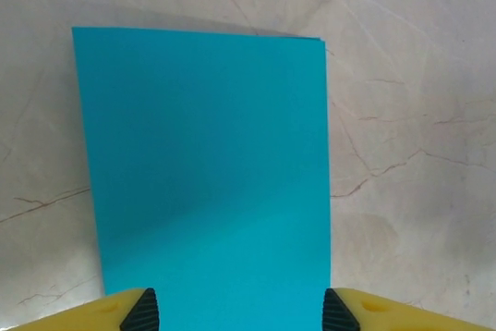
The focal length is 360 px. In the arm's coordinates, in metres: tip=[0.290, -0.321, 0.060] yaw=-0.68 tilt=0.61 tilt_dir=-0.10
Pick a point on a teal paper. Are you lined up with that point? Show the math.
Teal paper: pixel (206, 124)
Spot straight below the gripper: (181, 256)
Offset right in the picture ≈ 0.010 m
Offset up in the picture ≈ 0.047 m
Picture right, in the arm's axes = (cos(yaw), sin(yaw)) = (cos(-0.68), sin(-0.68)) = (0.778, -0.629)
Picture up, in the arm's axes = (-sin(yaw), cos(yaw)) = (0.629, 0.778)
Move = offset right × picture right + offset up × picture up = 0.010 × (0.778, -0.629) + 0.047 × (0.629, 0.778) = (0.037, 0.030) m
Target = tip + move = (0.290, -0.321) + (0.037, 0.030) = (0.327, -0.291) m
Length of the move = √(0.037² + 0.030²) = 0.048 m
Lined up (within 0.02 m)? 0.048 ≥ 0.02, so no
